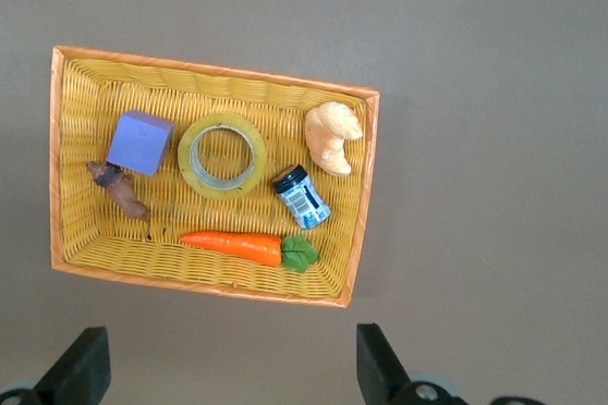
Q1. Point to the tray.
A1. (217, 77)

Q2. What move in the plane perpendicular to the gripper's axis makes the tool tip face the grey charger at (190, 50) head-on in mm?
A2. not visible

